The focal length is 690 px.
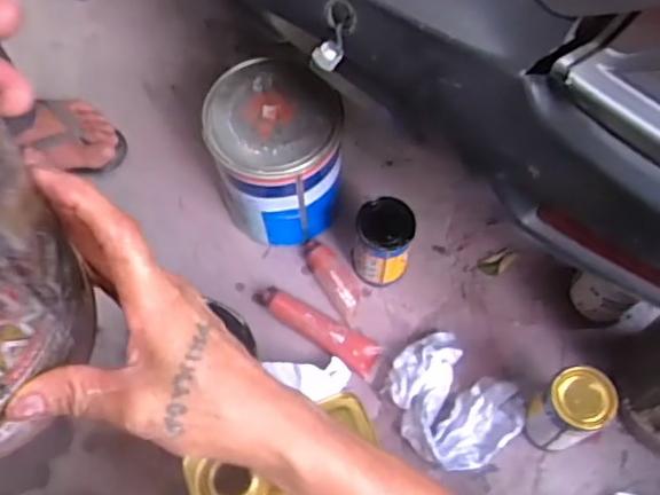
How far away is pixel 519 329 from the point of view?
88.5 centimetres

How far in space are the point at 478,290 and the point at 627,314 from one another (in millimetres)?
190

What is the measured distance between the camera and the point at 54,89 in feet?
3.510

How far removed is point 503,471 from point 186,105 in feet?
2.175

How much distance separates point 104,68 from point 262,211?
1.352 ft

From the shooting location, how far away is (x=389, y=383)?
83.7 centimetres

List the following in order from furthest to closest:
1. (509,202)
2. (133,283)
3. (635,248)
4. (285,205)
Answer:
(285,205)
(509,202)
(635,248)
(133,283)

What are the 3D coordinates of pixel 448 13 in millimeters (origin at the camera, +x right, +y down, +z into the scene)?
(80, -158, 464)

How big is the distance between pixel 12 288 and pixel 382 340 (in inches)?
26.16

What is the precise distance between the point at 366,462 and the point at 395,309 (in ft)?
1.807

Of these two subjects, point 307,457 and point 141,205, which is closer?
point 307,457

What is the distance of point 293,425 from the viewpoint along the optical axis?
1.137 feet

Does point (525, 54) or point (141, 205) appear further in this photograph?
point (141, 205)

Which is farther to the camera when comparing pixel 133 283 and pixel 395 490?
pixel 395 490

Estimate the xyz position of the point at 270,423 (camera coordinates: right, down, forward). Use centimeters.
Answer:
(-2.9, 8.7, 34.0)

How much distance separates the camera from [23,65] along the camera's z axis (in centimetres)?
107.3

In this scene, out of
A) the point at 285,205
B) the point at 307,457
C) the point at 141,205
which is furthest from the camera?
the point at 141,205

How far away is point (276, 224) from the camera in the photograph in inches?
33.99

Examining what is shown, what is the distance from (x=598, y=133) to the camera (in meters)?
0.440

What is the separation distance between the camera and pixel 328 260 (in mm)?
902

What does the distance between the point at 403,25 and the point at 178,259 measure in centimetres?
59.5

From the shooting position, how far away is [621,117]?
0.422 metres

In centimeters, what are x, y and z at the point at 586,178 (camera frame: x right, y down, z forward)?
(17.8, -4.8, 47.6)
